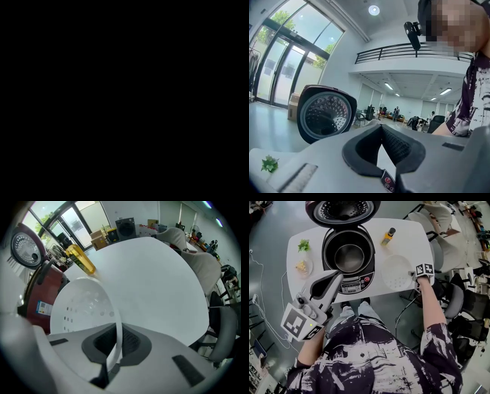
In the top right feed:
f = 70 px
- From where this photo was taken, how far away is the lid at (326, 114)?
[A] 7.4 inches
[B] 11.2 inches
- B
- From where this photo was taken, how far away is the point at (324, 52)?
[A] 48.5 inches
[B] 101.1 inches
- B
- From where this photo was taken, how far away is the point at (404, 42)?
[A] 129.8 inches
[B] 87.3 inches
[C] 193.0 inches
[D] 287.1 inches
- B
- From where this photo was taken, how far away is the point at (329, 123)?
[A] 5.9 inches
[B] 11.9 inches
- B
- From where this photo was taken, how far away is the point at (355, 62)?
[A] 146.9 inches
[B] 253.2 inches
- A
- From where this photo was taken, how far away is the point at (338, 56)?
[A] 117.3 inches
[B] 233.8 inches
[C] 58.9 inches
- A
